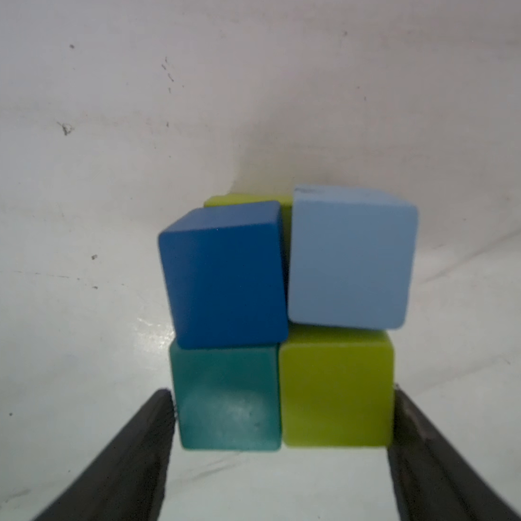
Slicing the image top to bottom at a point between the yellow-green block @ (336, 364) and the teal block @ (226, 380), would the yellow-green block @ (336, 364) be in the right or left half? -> right
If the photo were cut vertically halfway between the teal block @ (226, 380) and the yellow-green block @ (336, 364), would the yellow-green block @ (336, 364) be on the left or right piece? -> right
